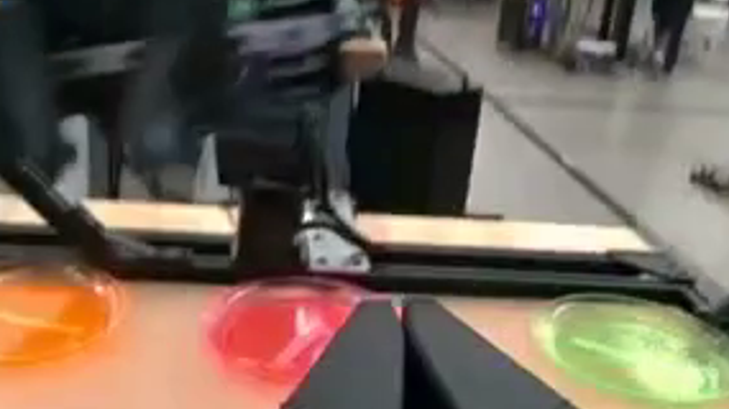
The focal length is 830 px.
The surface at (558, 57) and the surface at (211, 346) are 5.076 m apart.
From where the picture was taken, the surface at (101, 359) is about 0.586 m away.
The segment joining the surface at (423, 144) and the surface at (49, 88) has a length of 2.771 m.
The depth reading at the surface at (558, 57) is 5.399 m.
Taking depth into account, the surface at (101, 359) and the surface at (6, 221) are 0.256 m apart.
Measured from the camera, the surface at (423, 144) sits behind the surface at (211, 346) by 2.423 m.
